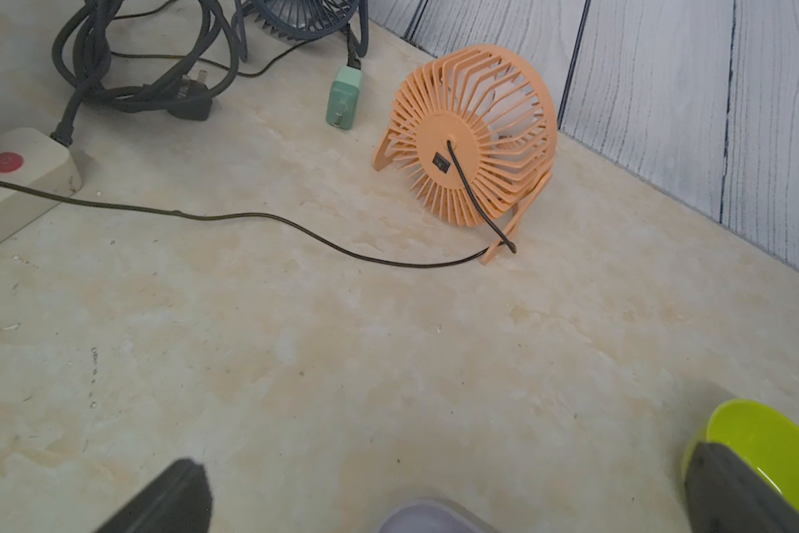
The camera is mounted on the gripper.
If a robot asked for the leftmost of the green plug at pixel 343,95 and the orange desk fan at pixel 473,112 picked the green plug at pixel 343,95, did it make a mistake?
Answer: No.
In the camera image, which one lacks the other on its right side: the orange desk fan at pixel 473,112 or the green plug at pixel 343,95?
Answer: The orange desk fan.
